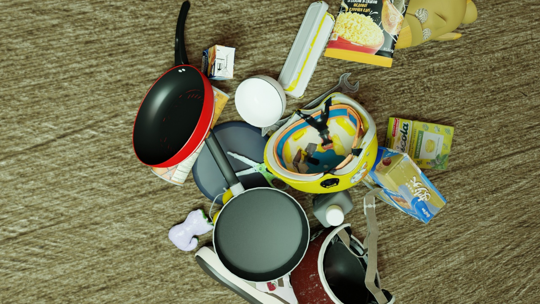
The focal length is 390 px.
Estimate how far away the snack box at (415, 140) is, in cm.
98.5
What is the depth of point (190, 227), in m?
0.86
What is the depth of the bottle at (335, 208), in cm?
86.5
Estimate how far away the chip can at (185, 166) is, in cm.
82.4
